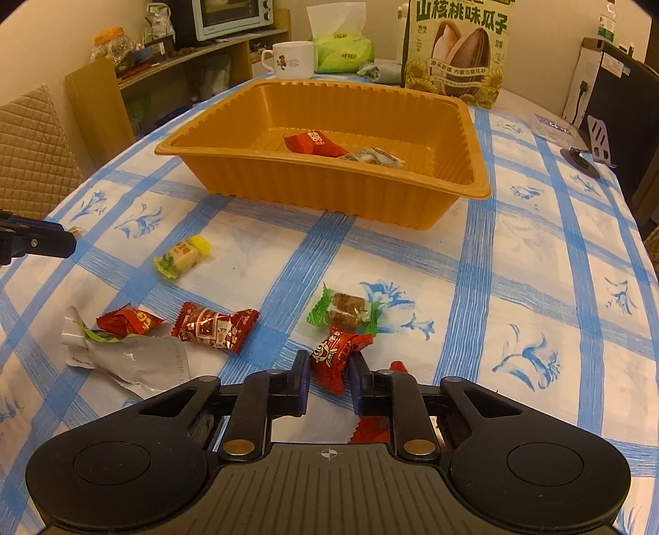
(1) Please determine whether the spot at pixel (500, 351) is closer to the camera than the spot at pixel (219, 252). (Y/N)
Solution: Y
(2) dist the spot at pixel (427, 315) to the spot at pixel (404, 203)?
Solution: about 84 mm
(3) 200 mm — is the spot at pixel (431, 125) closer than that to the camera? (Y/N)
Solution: N
